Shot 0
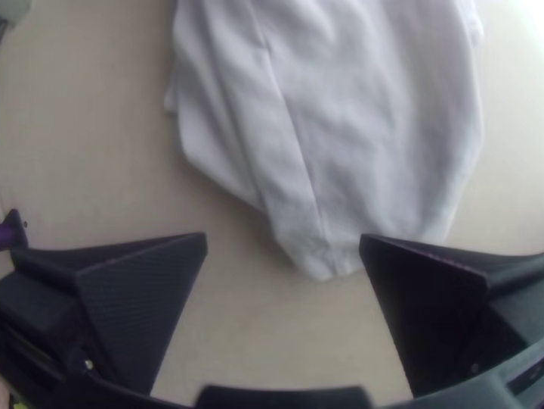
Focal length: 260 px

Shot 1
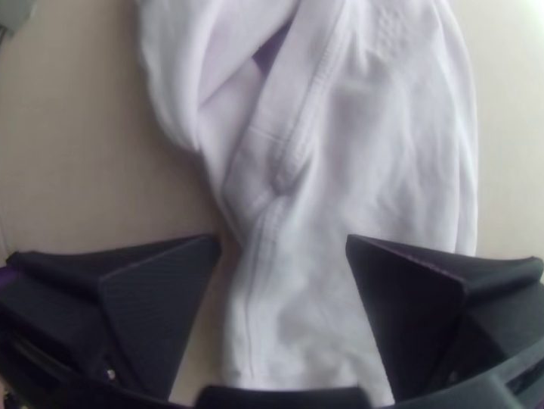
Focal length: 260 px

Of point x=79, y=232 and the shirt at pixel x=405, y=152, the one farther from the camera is point x=79, y=232.
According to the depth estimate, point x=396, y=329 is 7.2 cm from the camera.
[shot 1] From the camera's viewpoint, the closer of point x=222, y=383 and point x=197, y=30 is point x=197, y=30.
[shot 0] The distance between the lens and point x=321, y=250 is 13.2 cm.
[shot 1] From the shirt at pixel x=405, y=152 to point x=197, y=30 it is 11.1 cm.
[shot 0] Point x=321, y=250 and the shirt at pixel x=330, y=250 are 0.5 cm apart.
